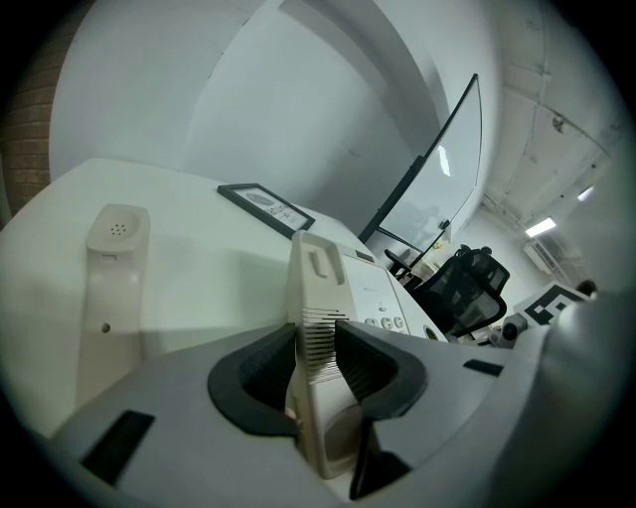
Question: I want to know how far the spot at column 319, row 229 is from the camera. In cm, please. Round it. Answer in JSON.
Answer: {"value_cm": 41}

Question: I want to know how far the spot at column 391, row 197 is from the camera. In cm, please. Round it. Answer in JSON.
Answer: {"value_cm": 52}

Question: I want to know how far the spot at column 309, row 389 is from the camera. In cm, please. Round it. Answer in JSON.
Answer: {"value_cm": 9}

